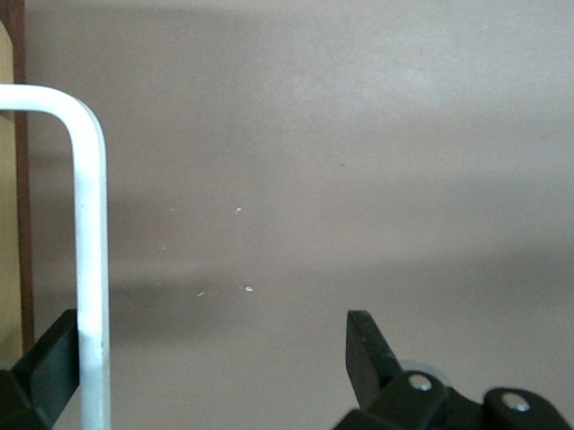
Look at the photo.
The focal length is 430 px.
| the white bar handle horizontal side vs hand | left |
